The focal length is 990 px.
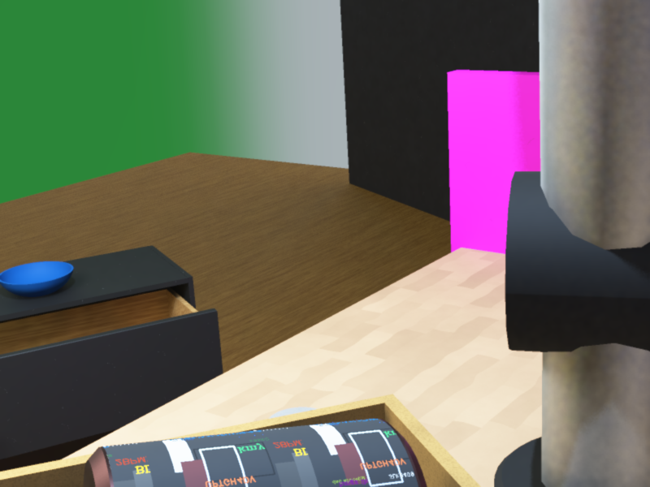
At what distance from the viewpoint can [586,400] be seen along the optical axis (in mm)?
477

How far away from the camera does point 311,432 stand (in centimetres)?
34.7

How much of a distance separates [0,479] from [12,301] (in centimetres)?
113.6

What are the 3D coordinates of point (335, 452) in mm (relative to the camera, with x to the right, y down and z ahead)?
(4, 71, 336)

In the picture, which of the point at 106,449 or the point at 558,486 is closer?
the point at 106,449

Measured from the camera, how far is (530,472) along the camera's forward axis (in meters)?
0.531

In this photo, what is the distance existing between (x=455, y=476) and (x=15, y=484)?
0.563 ft

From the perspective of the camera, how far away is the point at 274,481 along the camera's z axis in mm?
322

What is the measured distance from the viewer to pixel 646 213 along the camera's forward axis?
433 millimetres

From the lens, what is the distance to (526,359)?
0.760m

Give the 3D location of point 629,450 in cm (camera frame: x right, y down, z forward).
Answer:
(14.7, 10.1, 47.8)

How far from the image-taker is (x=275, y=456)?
330mm

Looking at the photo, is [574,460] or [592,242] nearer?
[592,242]

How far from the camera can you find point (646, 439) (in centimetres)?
47.6

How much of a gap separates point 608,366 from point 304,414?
0.150 meters

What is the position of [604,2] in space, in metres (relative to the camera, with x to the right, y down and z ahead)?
(0.110, -0.095, 0.390)

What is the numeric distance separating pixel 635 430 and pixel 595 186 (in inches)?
4.99

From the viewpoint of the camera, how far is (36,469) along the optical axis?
1.285 ft

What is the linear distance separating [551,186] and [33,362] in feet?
3.293

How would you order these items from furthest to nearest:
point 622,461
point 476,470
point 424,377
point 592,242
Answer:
point 424,377 > point 476,470 > point 622,461 > point 592,242

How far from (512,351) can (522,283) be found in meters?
0.331

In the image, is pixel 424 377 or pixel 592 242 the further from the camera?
pixel 424 377

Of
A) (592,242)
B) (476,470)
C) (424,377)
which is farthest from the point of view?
(424,377)
